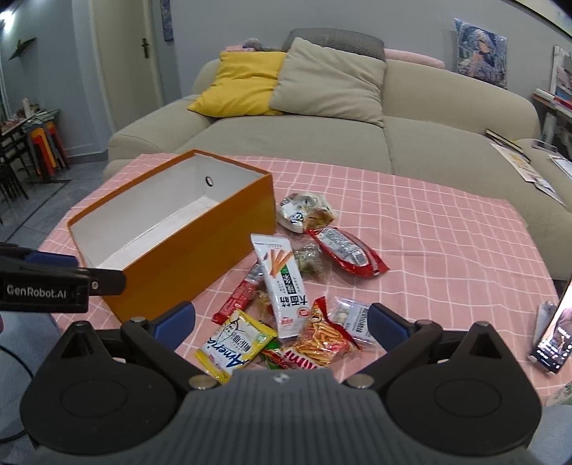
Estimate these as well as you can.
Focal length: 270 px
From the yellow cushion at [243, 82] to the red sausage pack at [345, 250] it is 98.1 centimetres.
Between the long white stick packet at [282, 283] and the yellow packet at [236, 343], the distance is 9.3 centimetres.
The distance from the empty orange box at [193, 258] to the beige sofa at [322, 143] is 58.2 centimetres.
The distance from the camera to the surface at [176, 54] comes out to 132.9 centimetres.
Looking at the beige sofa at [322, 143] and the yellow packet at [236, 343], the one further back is the beige sofa.
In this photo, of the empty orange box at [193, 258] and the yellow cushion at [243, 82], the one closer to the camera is the empty orange box.
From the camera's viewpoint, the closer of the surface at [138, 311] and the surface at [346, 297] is the surface at [138, 311].
